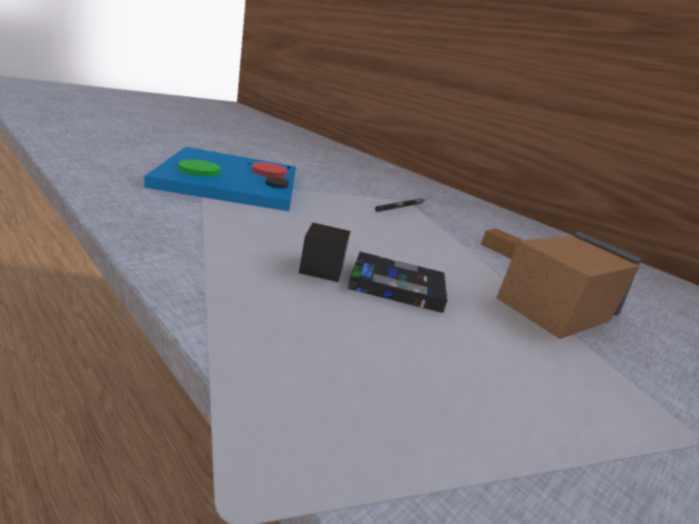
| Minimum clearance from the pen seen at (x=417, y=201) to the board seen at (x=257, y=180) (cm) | 11.9 |
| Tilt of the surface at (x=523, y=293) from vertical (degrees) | 0 |
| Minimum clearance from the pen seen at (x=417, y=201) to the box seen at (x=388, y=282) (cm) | 18.6 |
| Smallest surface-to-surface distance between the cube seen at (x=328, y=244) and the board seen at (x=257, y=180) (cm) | 13.0 |
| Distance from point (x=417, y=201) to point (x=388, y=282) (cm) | 33.1 |
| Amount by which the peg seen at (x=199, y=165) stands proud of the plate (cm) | 0.8 |
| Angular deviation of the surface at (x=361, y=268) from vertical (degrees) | 90 |
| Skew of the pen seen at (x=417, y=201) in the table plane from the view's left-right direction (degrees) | 49 |
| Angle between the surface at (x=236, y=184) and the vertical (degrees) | 90 |
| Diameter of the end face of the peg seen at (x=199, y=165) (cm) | 5.2 |
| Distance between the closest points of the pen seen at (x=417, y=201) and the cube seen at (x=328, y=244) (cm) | 20.1 |
